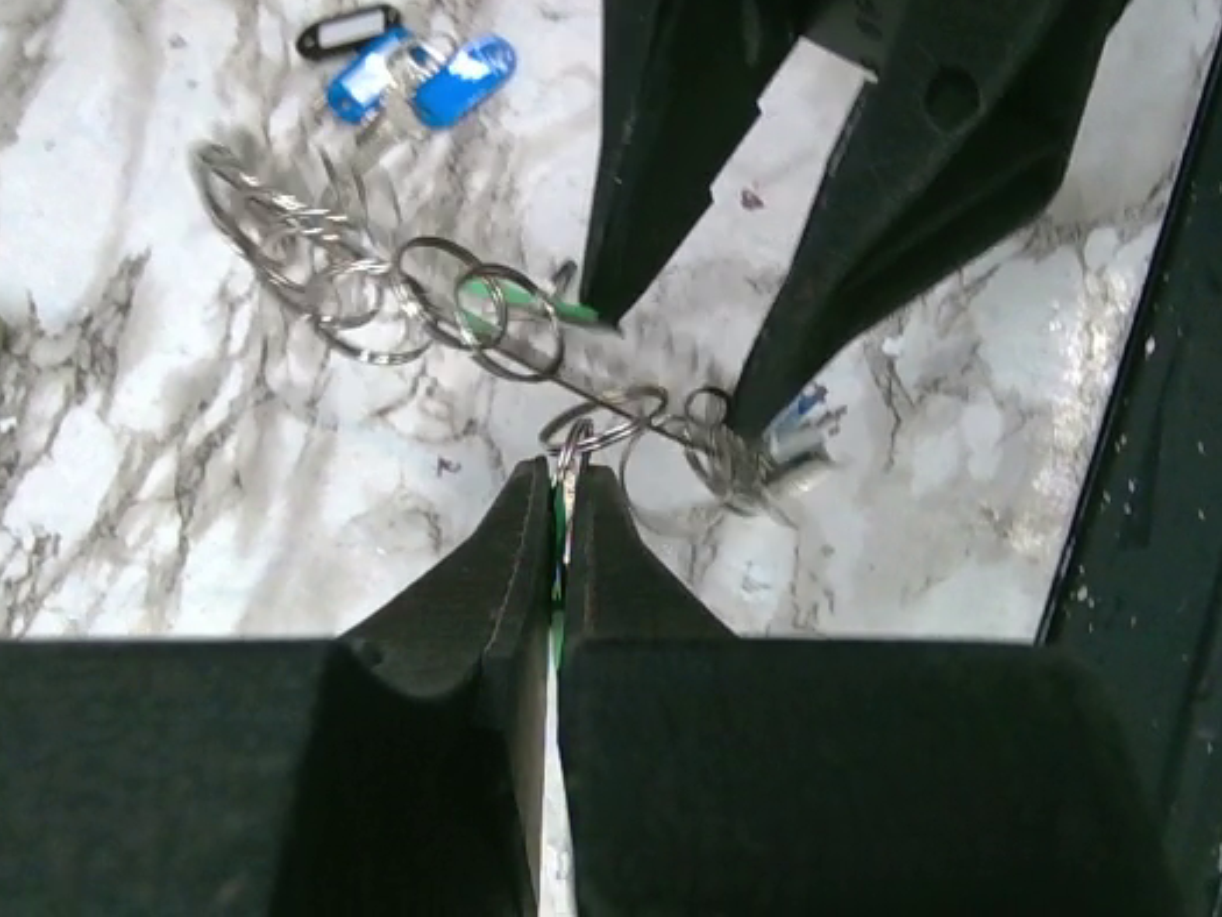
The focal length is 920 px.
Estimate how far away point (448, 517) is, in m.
0.335
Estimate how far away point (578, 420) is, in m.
0.332
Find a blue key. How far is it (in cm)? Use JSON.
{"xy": [480, 66], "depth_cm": 37.7}
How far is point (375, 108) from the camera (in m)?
0.386
